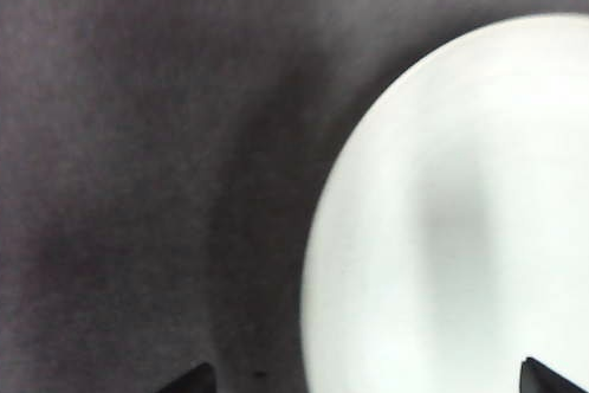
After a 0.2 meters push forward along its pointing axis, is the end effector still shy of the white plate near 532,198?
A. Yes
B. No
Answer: B
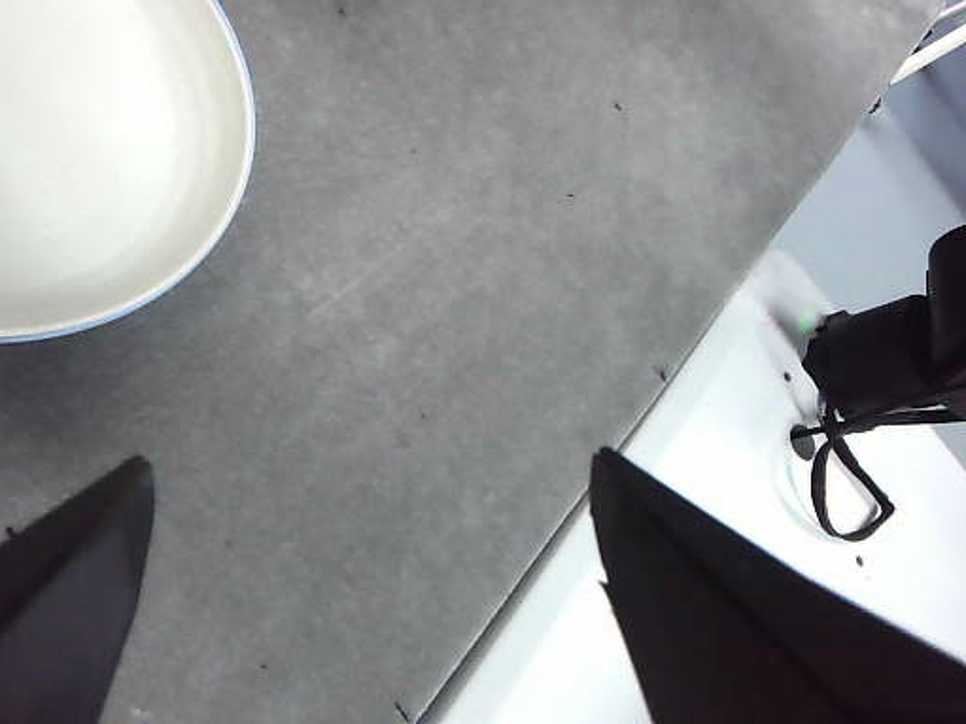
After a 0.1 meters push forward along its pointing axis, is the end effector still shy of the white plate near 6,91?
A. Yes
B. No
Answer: A
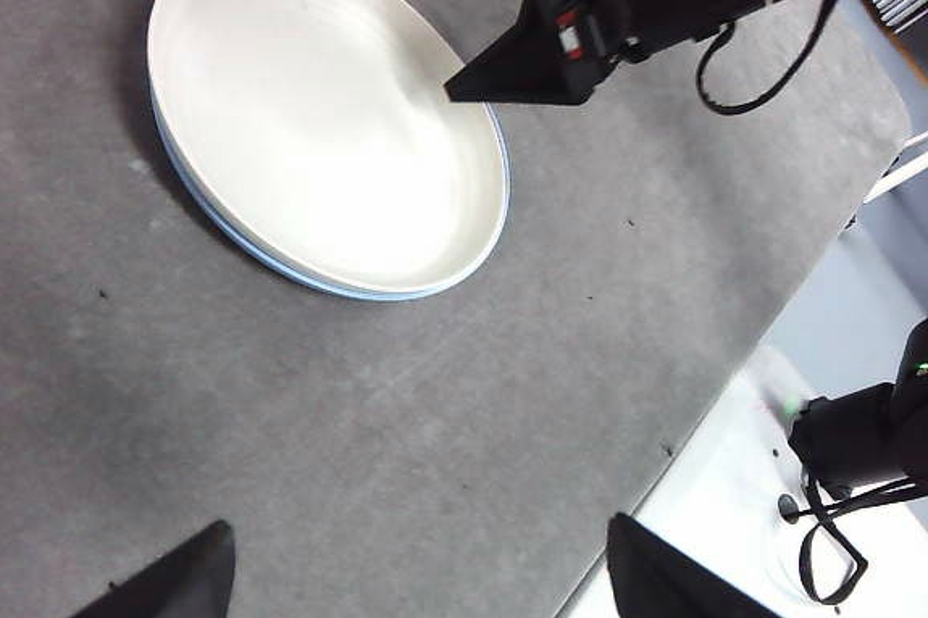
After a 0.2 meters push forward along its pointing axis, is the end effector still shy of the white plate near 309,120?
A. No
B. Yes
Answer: B
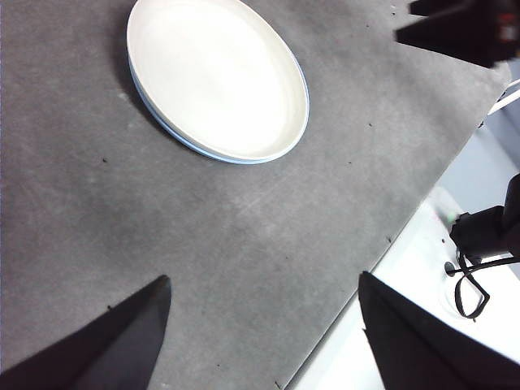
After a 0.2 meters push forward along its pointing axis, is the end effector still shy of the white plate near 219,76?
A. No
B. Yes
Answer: B
